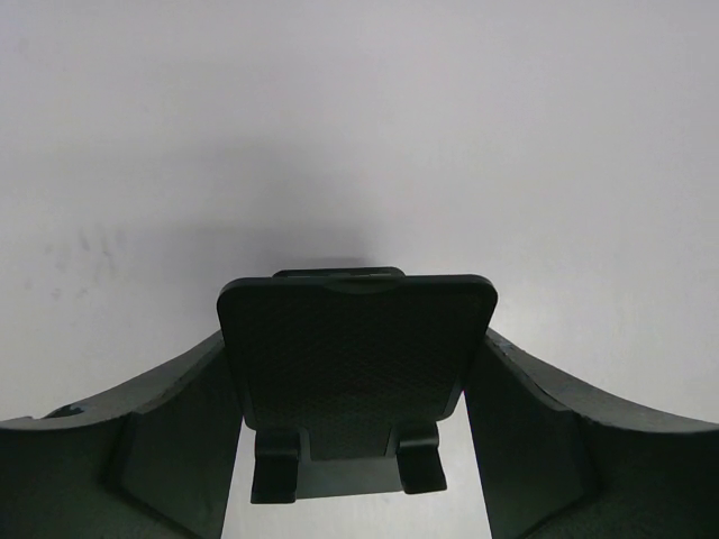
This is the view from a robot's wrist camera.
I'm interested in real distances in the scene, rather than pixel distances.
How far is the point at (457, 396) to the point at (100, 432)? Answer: 100 millimeters.
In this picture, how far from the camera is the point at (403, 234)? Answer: 268 millimeters.
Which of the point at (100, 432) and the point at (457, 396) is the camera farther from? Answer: The point at (457, 396).
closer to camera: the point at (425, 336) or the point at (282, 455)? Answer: The point at (425, 336).
